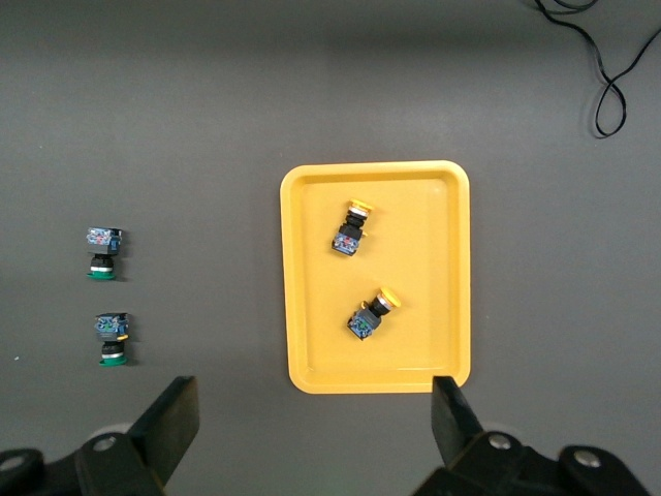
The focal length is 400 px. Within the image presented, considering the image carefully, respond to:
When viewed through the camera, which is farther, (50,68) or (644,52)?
(50,68)

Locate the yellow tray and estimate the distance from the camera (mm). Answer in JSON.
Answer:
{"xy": [434, 258], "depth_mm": 592}

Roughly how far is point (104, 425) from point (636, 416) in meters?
0.834

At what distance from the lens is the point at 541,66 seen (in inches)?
22.08

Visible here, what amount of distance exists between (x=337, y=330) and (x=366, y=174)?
0.237 m

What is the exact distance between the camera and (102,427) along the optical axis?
649 millimetres

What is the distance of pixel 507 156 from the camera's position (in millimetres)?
574

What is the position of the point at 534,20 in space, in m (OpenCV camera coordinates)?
(0.283, -0.322, 0.556)

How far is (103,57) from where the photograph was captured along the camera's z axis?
0.594 metres

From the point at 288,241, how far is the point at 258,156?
13.6 cm

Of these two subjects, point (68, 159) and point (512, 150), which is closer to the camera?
point (512, 150)

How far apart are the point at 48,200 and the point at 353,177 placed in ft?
1.569

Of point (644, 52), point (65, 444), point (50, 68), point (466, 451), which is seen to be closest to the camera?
point (466, 451)

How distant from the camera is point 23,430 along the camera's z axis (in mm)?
657

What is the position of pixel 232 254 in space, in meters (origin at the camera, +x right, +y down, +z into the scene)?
(-0.153, 0.008, 0.610)

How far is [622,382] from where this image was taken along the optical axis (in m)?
0.595

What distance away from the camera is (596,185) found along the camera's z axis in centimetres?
57.1

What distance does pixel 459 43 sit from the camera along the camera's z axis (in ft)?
1.852
